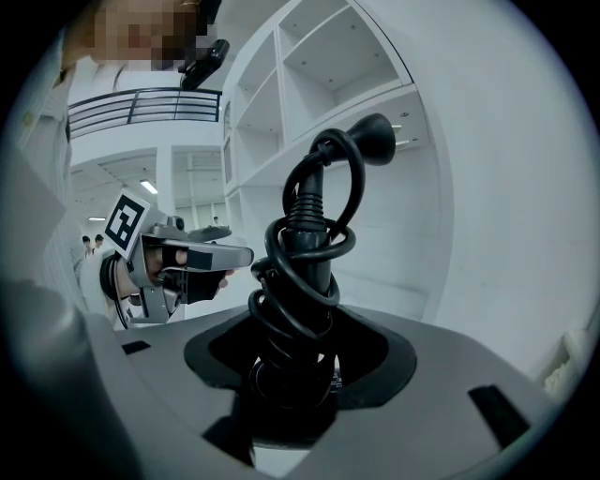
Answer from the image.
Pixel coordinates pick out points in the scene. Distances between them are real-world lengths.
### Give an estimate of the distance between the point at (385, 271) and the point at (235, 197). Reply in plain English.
It's about 81 cm.

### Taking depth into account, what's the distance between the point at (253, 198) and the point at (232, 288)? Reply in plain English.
It comes to 46 cm.

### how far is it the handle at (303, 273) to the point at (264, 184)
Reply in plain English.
Approximately 65 cm.

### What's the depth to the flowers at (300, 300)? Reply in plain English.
The camera can't see the flowers from here.

